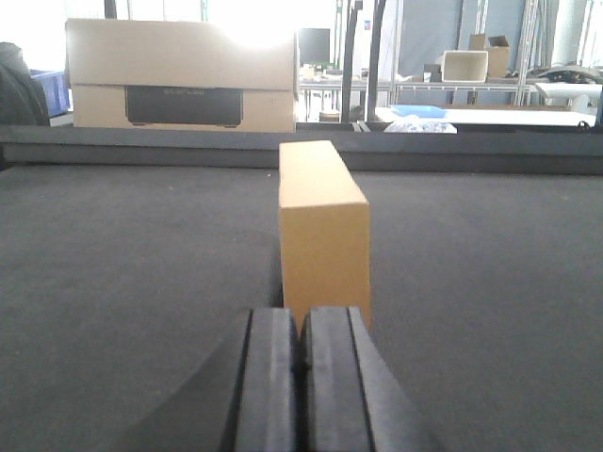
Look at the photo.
the spot at pixel column 556, row 220 distance from the narrow box @ column 322, row 227	0.56 m
the narrow box @ column 322, row 227 depth	0.28 m
more remote of the spot at pixel column 486, row 263 and the spot at pixel column 244, row 68	the spot at pixel column 244, row 68
the spot at pixel column 556, row 220 camera distance	0.70 m
estimated 3D distance, the spot at pixel column 486, row 263 to the spot at pixel column 283, row 38	0.62 m
the spot at pixel column 283, row 38 range from camera	0.95 m
